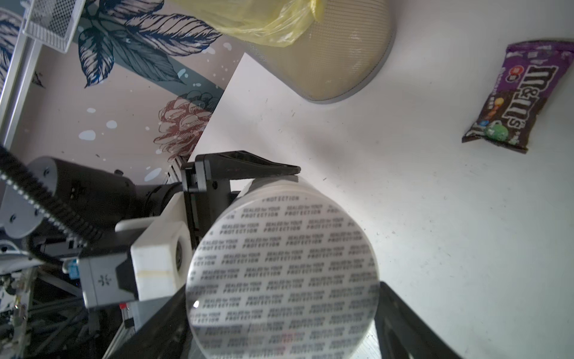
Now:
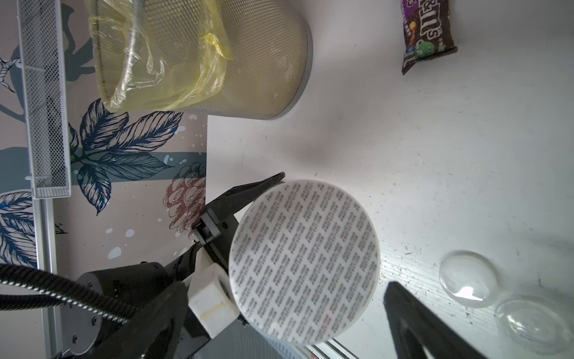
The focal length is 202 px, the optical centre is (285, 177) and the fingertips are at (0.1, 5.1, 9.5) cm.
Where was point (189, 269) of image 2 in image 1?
[159, 207]
